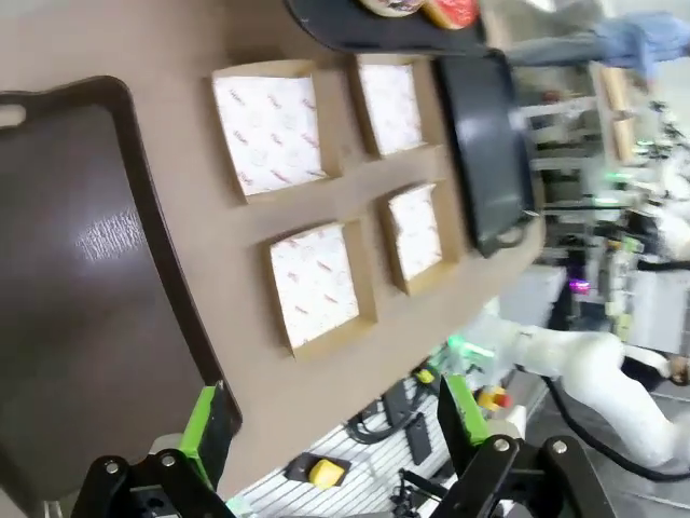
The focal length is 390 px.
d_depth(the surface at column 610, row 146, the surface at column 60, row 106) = 1.372 m
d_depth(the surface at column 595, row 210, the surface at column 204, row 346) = 1.596 m
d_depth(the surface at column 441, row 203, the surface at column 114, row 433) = 0.288 m
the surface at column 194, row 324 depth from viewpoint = 0.362 m
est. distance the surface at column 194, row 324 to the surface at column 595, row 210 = 2.319 m
